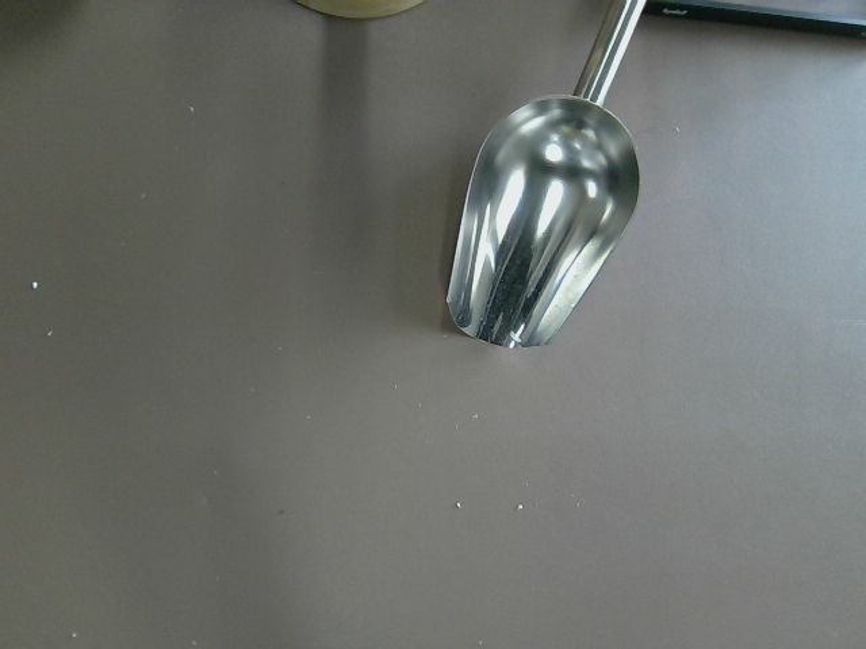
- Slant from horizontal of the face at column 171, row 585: 0°
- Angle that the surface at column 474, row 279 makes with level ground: 15°
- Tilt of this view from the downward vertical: 9°
